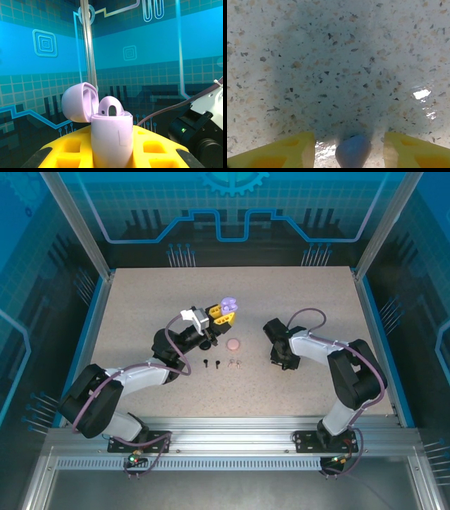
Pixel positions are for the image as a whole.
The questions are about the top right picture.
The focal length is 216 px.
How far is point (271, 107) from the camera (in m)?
0.09
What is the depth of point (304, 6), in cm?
8.6
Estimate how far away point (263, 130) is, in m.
0.10
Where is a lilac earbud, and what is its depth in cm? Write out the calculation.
Position in the image: (352, 153)
Edges: (336, 159), (363, 165)
Size in the image = √((363 - 336)² + (165 - 159)²) = 28 px
Real size ≈ 1.2 cm
Distance from the camera = focal length × real size / size in the image = 216 × 1.2 / 28 = 9.3 cm
